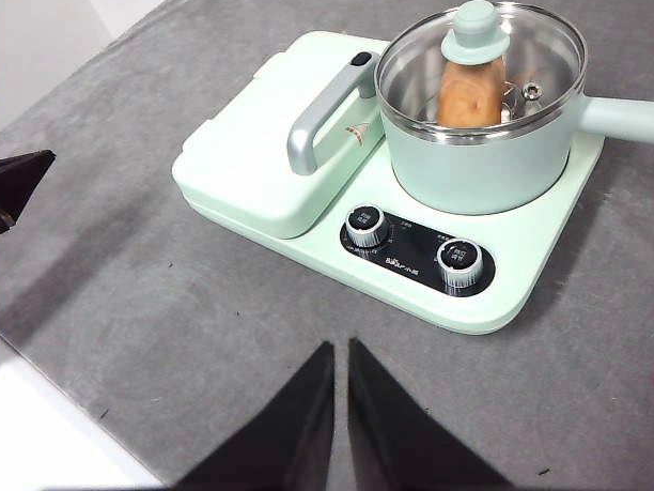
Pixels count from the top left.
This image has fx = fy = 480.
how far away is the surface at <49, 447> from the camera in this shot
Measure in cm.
Its depth is about 43.3 cm.
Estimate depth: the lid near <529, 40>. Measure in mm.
Close to 378 mm.
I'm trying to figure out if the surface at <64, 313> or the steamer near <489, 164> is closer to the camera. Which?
The steamer near <489, 164>, I think.
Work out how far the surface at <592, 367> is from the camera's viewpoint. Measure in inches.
14.0 in.
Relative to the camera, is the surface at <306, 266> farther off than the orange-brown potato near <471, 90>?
Yes
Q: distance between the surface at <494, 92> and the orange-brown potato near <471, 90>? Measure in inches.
Close to 0.7 in.
